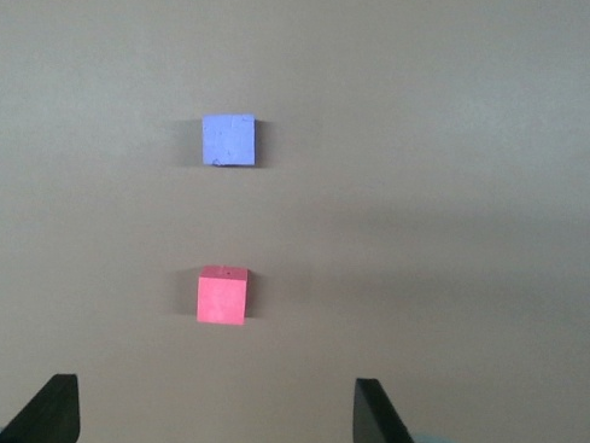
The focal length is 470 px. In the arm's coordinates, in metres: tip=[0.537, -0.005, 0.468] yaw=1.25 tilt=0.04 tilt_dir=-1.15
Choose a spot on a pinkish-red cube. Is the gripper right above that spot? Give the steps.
Pinkish-red cube: at (221, 293)
Going straight down, the gripper lands at: (249, 234)
Offset right in the picture ~ -0.035 m
Offset up in the picture ~ -0.066 m
Picture right, in the arm's axes = (cos(yaw), sin(yaw)) = (cos(1.25), sin(1.25)) = (0.315, 0.949)
Picture up, in the arm's axes = (-sin(yaw), cos(yaw)) = (-0.949, 0.315)
Move = offset right * picture right + offset up * picture up = -0.035 * (0.315, 0.949) + (-0.066) * (-0.949, 0.315) = (0.052, -0.054) m
Target = tip + move = (0.537, -0.005) + (0.052, -0.054) = (0.589, -0.059) m
Length of the move = sqrt(0.052**2 + (-0.054)**2) = 0.075 m
Lined up (within 0.02 m)? 0.075 >= 0.02, so no
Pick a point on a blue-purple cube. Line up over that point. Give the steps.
Blue-purple cube: at (228, 139)
Going straight down, the gripper lands at: (249, 234)
Offset right in the picture ~ -0.020 m
Offset up in the picture ~ 0.123 m
Picture right, in the arm's axes = (cos(yaw), sin(yaw)) = (cos(1.25), sin(1.25)) = (0.315, 0.949)
Picture up, in the arm's axes = (-sin(yaw), cos(yaw)) = (-0.949, 0.315)
Move = offset right * picture right + offset up * picture up = -0.020 * (0.315, 0.949) + 0.123 * (-0.949, 0.315) = (-0.123, 0.020) m
Target = tip + move = (0.537, -0.005) + (-0.123, 0.020) = (0.414, 0.015) m
Length of the move = sqrt((-0.123)**2 + 0.020**2) = 0.125 m
Lined up to begin with (within 0.02 m)? 0.125 >= 0.02, so no
